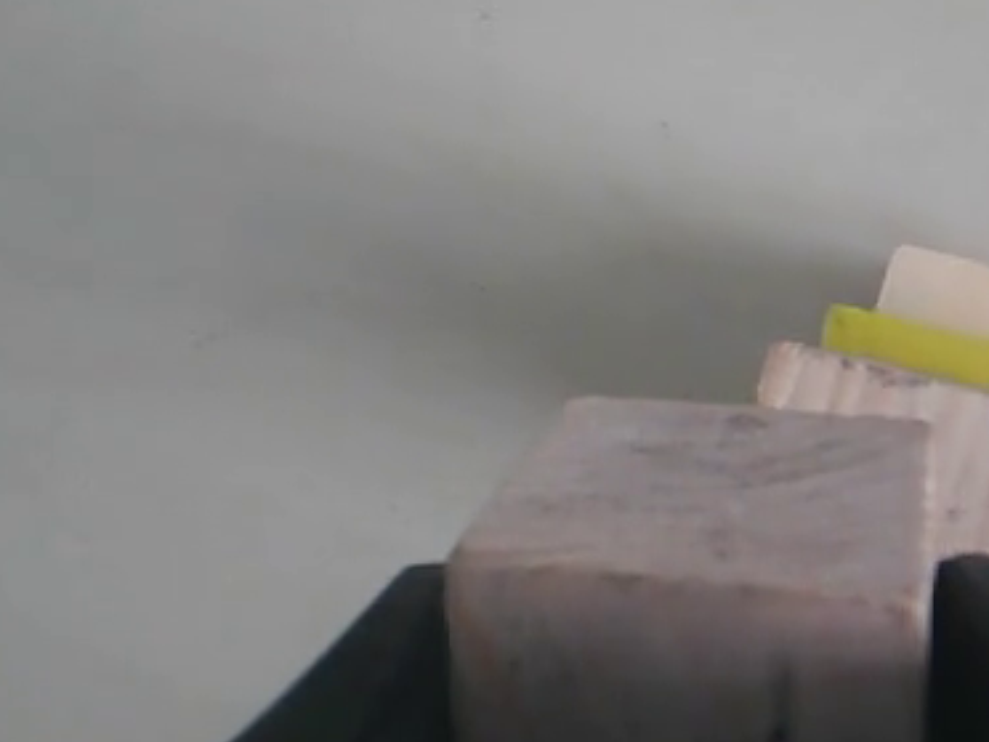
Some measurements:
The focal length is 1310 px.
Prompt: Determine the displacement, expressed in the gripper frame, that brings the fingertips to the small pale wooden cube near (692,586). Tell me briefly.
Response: Move 0.1 centimetres to the left, 1.9 centimetres up and 1.7 centimetres back.

